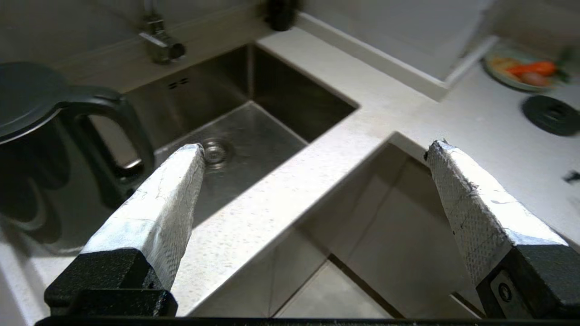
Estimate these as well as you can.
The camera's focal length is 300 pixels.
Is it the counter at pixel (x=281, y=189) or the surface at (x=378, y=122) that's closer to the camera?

counter at pixel (x=281, y=189)

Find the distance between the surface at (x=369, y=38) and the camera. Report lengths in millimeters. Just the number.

785

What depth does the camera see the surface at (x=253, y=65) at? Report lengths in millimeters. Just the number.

889

